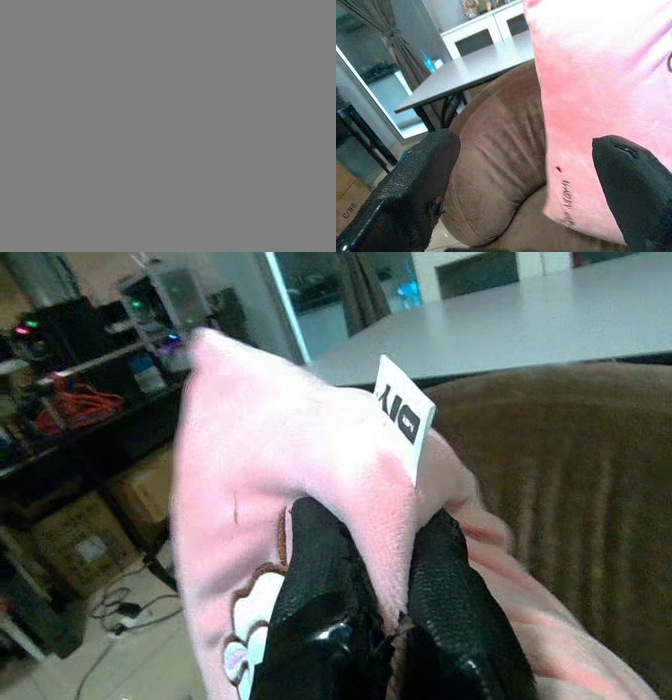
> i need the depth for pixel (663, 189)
6.2 cm.
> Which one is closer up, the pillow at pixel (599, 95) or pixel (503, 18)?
The pillow at pixel (599, 95).
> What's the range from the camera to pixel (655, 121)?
22.8 cm.
